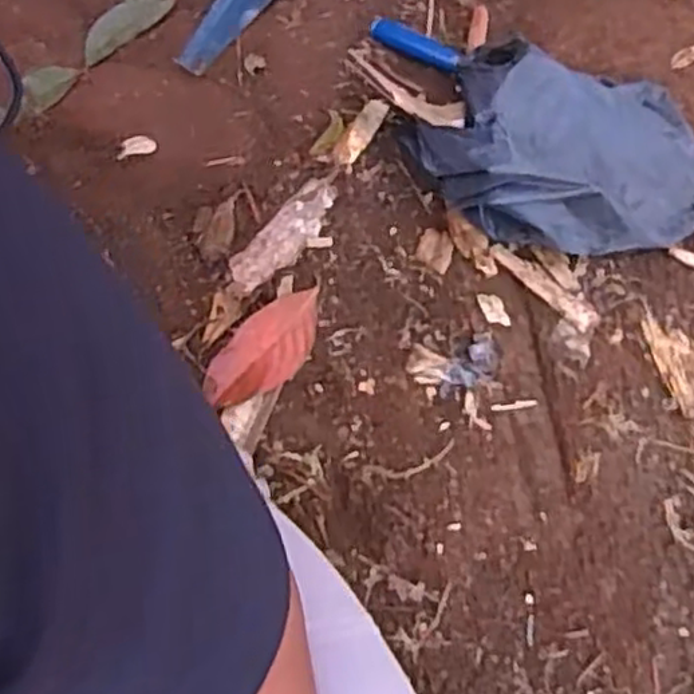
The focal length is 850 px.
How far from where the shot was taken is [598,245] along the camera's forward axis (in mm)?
697

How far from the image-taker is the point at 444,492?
0.66 metres

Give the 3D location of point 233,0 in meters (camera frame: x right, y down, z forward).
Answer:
(-0.119, -0.365, 0.853)

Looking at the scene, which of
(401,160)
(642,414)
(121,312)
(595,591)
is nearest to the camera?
(121,312)

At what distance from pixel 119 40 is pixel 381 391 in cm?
43.0

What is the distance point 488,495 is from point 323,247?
24.7 centimetres

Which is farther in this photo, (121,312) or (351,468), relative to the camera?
(351,468)

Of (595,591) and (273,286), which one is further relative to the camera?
(273,286)

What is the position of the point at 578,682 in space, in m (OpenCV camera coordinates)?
(0.153, 0.221, 0.620)

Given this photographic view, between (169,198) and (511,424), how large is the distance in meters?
0.35

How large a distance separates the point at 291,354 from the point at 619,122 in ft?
1.17

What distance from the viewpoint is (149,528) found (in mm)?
251

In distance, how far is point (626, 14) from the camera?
3.049ft

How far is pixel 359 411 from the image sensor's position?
2.243 feet

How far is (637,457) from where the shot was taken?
702 mm

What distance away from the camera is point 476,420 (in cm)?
68.6

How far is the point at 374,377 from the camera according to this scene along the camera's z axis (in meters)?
0.70

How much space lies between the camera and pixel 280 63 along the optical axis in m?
0.83

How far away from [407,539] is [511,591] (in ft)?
0.26

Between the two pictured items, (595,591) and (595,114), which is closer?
(595,591)

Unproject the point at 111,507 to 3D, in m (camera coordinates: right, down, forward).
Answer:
(-0.063, 0.042, 0.232)

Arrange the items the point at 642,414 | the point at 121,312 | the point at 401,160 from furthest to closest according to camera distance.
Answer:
the point at 401,160
the point at 642,414
the point at 121,312

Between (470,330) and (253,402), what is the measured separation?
7.47 inches
